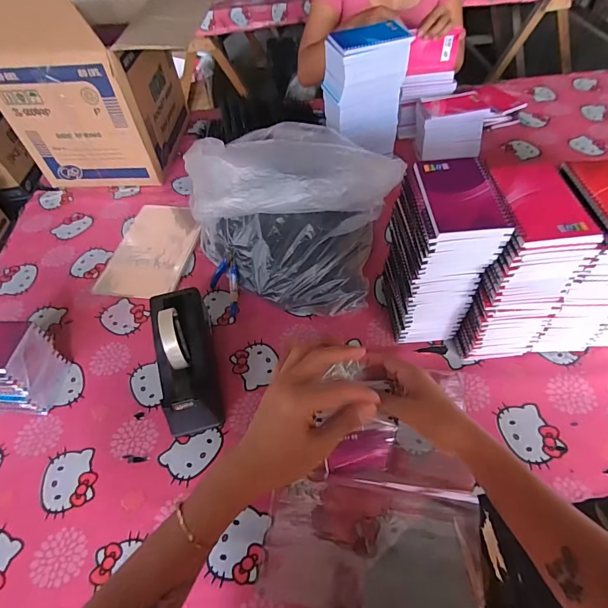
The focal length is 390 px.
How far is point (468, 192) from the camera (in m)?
0.46
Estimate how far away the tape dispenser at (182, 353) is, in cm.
58.7
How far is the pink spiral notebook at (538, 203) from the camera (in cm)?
45.3
